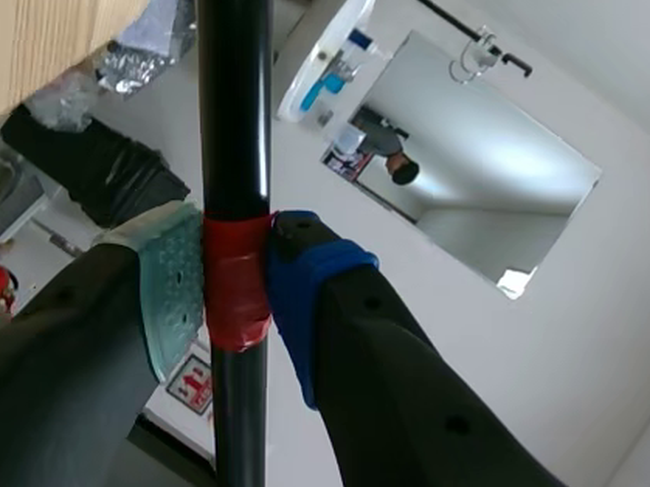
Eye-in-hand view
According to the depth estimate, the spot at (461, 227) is 2.43 m from the camera.
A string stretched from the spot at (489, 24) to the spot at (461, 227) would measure 0.79 m.
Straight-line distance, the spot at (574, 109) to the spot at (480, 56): 0.43 m.
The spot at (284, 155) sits 2.34 m from the camera.
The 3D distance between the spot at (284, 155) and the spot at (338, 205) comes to 0.28 m.
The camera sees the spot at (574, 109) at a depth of 2.36 m.
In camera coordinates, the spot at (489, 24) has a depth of 2.31 m.
